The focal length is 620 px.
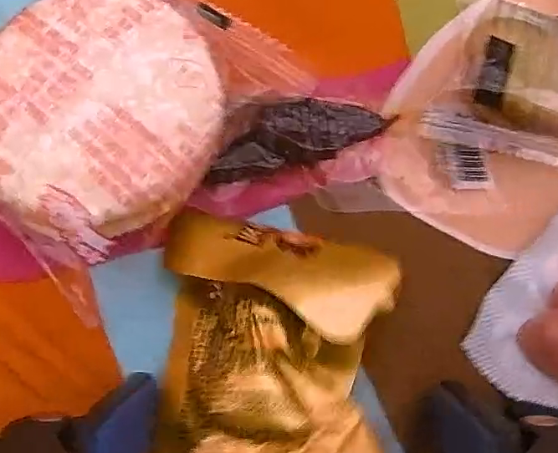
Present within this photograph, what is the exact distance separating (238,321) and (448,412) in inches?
2.05

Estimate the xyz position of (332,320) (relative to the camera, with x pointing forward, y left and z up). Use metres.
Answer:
(0.140, -0.012, -0.021)

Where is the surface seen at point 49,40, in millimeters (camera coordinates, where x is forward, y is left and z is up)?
(158, 63, 51)

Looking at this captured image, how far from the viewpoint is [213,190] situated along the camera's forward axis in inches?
7.11

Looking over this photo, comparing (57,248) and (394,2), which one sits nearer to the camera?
(57,248)

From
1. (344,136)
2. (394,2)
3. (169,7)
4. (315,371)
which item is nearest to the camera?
(315,371)

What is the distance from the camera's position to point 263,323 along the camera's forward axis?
14.2 cm

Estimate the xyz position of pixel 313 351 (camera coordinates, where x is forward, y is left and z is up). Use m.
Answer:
(0.141, -0.008, -0.028)

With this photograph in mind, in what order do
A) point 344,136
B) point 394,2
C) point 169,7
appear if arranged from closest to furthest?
point 169,7 < point 344,136 < point 394,2

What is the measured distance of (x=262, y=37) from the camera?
0.572 ft

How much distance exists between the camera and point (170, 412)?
0.450 feet

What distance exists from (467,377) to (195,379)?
7.2cm

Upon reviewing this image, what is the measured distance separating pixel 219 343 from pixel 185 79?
6.9 cm

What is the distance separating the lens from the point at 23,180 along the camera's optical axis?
0.151 meters

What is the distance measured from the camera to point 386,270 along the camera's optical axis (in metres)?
0.151

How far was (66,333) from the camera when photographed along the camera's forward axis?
154 mm

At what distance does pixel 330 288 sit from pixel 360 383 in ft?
0.093

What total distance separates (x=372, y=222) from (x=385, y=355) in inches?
1.68

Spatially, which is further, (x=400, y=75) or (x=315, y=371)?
(x=400, y=75)

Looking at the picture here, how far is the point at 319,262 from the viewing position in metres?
0.151

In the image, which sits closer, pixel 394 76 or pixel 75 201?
pixel 75 201

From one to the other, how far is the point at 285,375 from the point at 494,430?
48mm

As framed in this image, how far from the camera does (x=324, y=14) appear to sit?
20.7cm
